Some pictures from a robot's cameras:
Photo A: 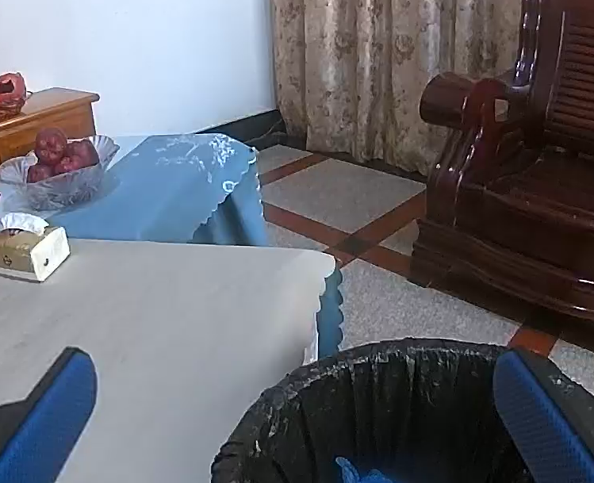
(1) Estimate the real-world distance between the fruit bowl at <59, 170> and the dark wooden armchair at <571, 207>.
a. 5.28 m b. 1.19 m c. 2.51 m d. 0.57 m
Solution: b
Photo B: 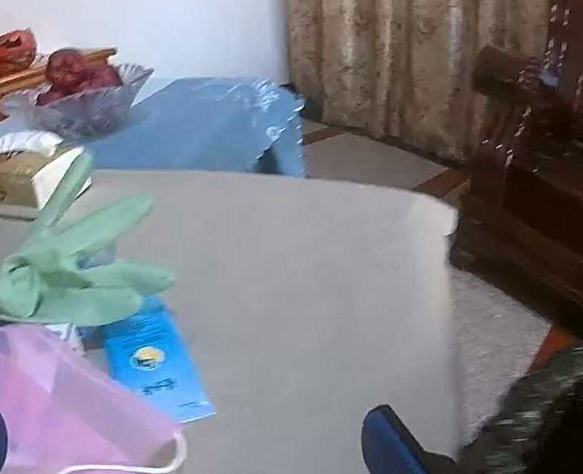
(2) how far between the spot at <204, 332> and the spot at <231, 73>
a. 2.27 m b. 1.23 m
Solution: a
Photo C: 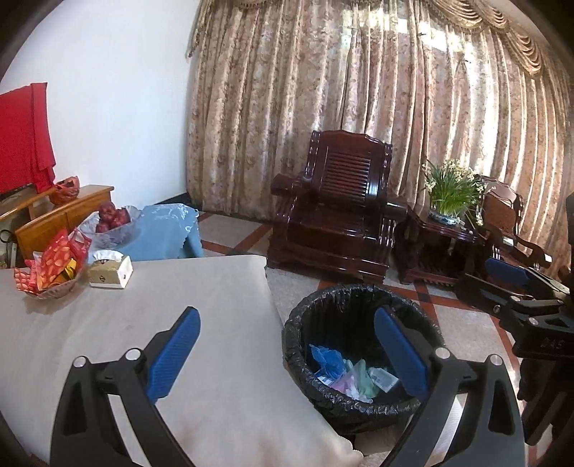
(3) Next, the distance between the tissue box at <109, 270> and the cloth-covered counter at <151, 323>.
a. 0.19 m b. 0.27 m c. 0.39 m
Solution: a
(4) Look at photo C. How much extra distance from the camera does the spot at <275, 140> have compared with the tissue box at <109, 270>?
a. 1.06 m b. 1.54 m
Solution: b
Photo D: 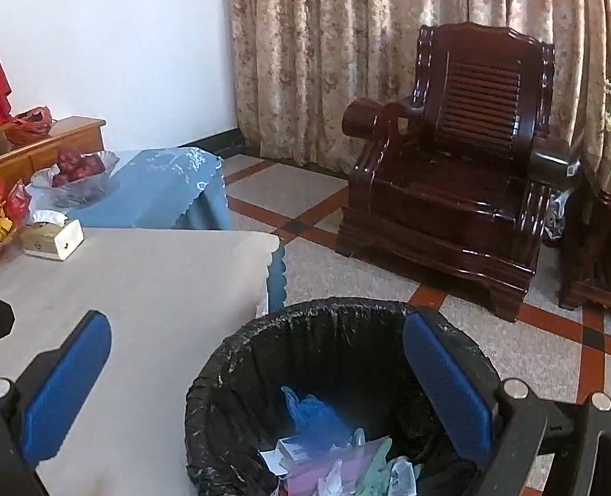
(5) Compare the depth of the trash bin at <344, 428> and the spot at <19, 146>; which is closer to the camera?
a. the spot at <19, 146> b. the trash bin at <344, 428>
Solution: b
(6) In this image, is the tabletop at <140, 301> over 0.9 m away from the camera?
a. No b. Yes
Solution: a
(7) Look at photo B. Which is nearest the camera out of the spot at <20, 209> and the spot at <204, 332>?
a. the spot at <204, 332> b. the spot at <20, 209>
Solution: a
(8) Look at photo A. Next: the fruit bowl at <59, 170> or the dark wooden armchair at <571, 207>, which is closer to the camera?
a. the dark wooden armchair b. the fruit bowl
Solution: b
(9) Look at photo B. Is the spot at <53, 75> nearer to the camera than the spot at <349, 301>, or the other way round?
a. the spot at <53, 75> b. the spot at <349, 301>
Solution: b
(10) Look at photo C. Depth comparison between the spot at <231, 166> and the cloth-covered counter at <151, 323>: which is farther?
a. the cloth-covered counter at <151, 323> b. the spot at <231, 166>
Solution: b
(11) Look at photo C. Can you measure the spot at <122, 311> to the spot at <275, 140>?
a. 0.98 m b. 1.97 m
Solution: b
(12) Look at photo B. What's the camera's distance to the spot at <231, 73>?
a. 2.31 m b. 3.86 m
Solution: a
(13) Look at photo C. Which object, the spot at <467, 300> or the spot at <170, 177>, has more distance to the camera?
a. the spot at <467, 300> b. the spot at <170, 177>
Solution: b
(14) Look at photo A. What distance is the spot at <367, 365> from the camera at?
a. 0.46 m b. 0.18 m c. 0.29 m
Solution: a
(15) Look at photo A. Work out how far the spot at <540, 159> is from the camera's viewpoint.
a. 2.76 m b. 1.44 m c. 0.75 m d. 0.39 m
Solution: b
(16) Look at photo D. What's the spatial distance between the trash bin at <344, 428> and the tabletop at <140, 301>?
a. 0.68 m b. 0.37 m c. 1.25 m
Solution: b
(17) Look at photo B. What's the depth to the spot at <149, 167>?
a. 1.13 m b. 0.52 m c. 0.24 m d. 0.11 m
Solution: b
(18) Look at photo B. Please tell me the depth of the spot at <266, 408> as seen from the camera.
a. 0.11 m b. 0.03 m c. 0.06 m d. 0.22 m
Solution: d
